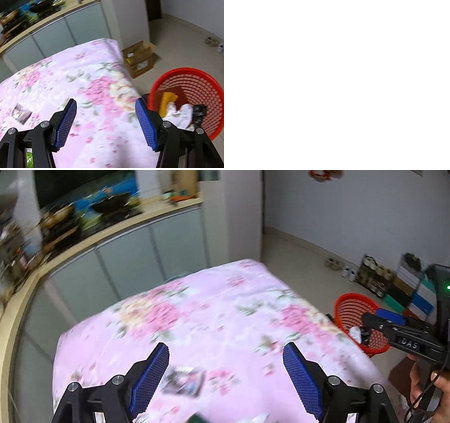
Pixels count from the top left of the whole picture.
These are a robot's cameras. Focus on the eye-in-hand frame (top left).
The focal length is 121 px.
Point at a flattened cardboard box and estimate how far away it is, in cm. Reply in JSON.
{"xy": [139, 58], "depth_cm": 107.6}
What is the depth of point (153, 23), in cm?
198.6
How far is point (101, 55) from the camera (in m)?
0.398
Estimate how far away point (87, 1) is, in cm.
101.3
